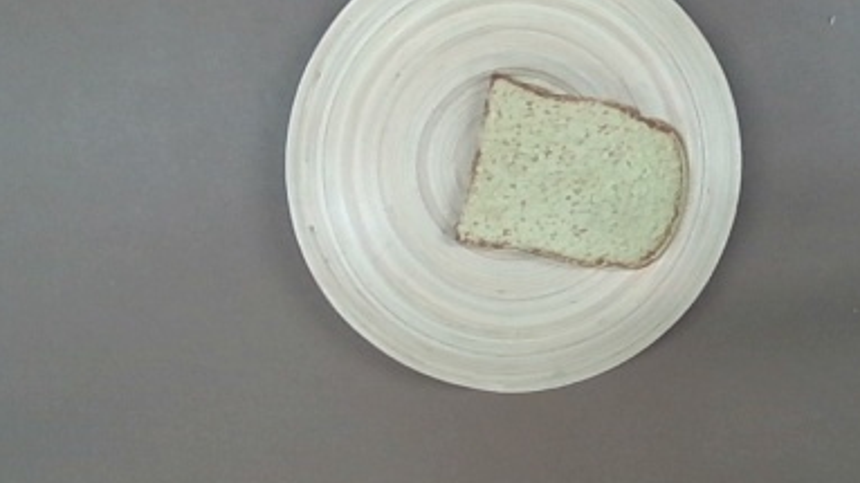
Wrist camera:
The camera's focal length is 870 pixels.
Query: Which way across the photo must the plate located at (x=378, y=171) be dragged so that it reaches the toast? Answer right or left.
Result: right
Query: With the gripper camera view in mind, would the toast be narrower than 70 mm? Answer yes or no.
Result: No
